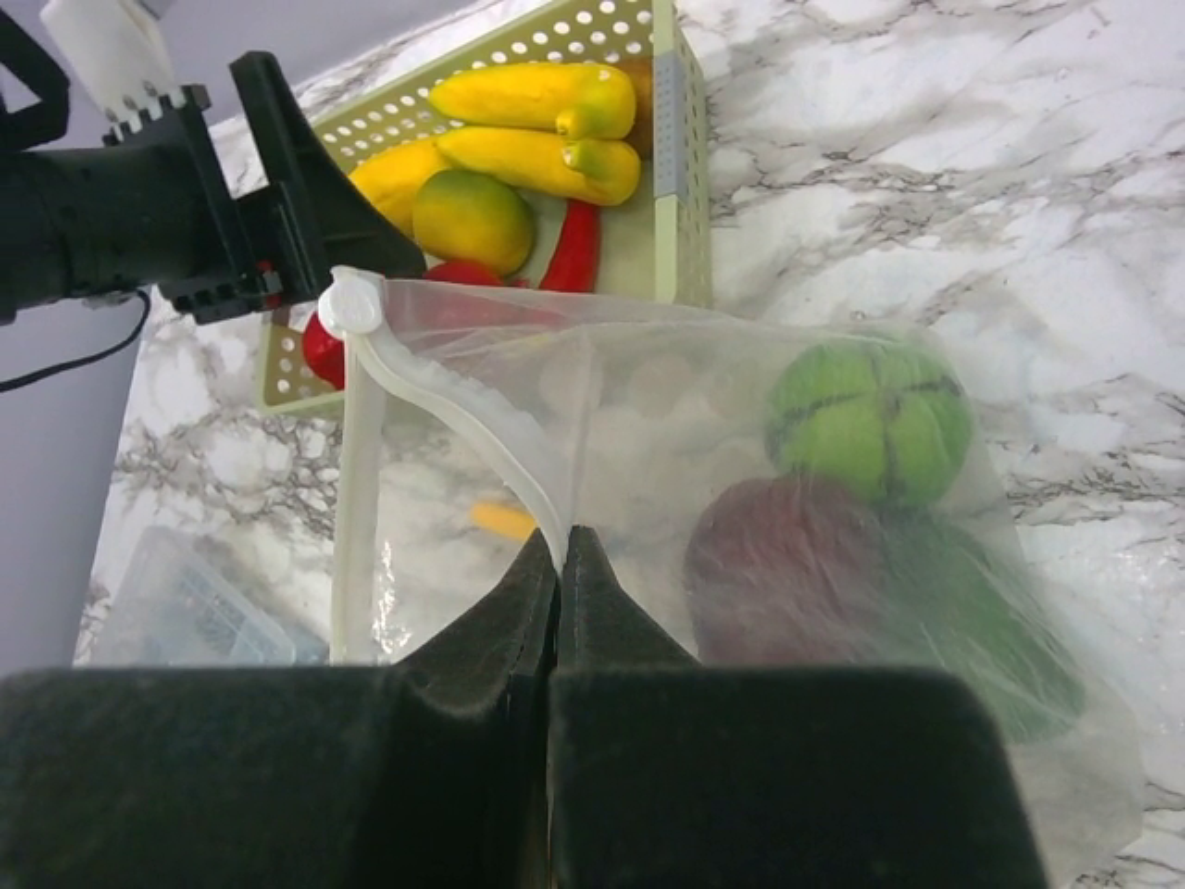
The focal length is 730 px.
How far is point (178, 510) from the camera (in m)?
0.621
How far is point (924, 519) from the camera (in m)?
0.314
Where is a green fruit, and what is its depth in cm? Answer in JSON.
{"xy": [871, 415], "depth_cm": 31.1}
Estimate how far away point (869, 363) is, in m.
0.321
